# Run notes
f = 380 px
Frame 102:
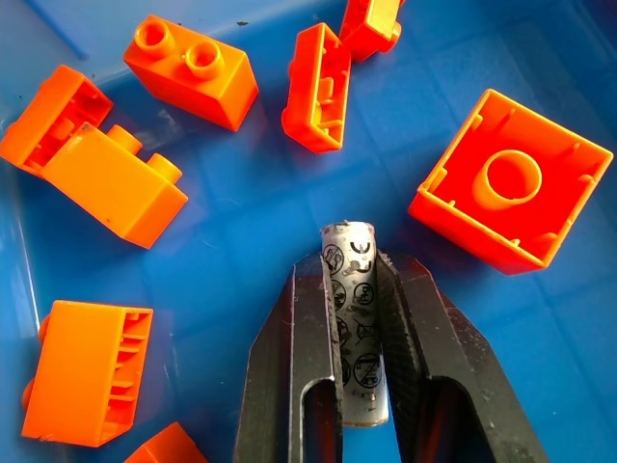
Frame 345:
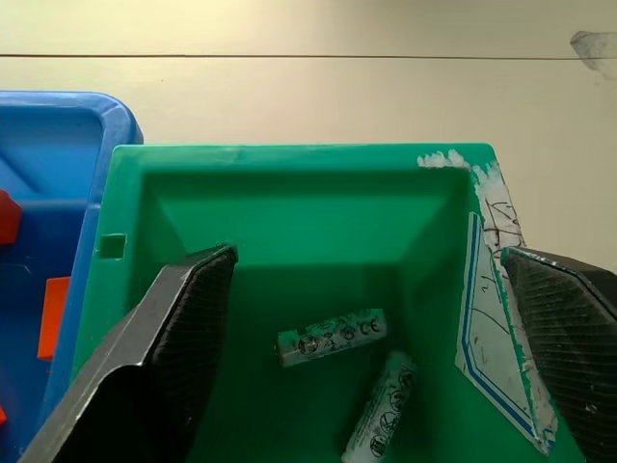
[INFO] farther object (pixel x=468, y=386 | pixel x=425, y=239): Pixel x=425, y=239
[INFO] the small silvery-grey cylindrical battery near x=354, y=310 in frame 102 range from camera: 9cm
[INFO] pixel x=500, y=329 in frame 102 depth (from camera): 10cm
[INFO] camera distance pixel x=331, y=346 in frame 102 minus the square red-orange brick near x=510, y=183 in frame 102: -3cm
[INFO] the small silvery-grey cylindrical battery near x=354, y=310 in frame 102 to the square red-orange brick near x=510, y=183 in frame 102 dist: 5cm
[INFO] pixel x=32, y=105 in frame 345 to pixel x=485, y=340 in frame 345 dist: 17cm
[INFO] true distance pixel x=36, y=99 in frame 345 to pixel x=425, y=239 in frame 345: 15cm
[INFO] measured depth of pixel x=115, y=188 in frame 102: 10cm
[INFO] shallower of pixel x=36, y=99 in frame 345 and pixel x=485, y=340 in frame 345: Pixel x=485, y=340 in frame 345
